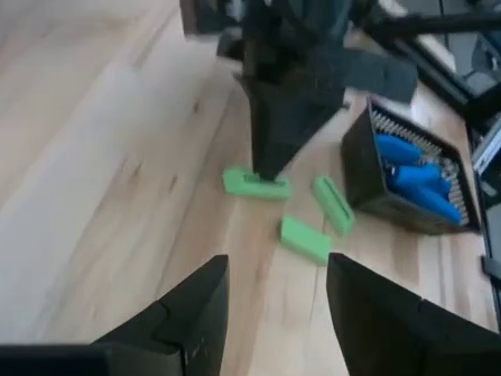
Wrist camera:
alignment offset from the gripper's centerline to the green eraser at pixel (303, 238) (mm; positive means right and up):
[34, -74]
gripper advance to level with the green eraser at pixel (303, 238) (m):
0.176
